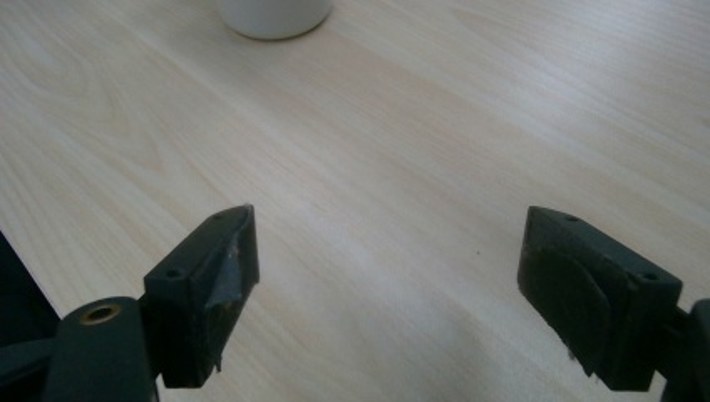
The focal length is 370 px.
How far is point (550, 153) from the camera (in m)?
0.170
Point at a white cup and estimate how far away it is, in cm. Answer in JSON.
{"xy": [262, 19], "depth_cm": 20.5}
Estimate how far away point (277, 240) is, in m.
0.149
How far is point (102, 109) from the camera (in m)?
0.192
